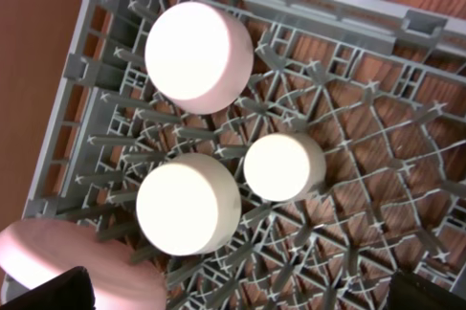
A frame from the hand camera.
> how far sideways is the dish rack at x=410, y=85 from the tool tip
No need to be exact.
18 centimetres right.
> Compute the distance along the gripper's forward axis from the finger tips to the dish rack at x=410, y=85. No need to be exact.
Roughly 26 centimetres.
